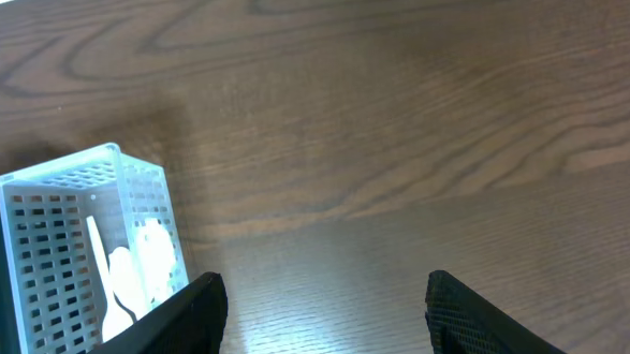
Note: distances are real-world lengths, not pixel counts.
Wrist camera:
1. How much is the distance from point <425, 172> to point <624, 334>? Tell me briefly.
From point <425, 172> to point <624, 334> it is 23.8 cm.
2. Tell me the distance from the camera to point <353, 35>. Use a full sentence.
In this image, the depth of point <353, 35> is roughly 38.1 cm.
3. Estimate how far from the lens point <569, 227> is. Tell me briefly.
The depth of point <569, 227> is 33.8 cm.
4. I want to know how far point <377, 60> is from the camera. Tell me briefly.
The camera's distance to point <377, 60> comes out to 37.6 cm.
